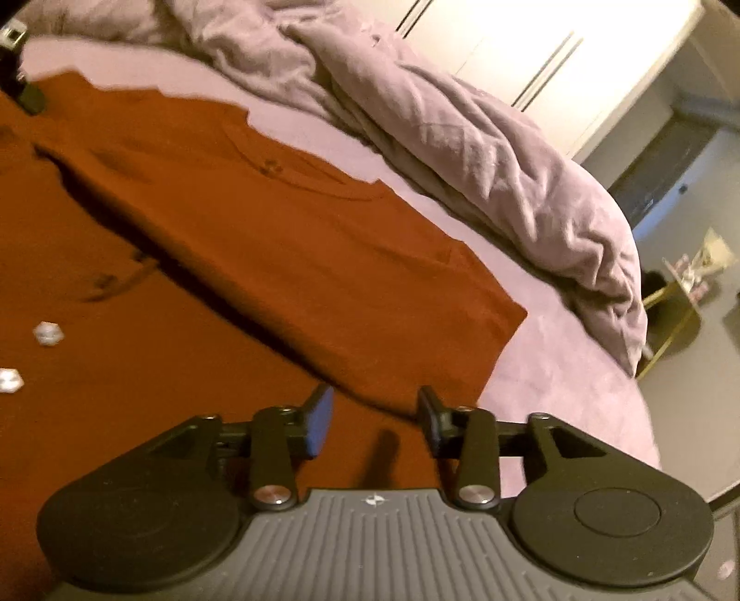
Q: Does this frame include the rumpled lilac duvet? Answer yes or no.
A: yes
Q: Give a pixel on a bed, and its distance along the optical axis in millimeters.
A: (568, 371), 326 millimetres
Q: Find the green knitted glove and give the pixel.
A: I'd need a view that shows the green knitted glove, and this one doesn't.
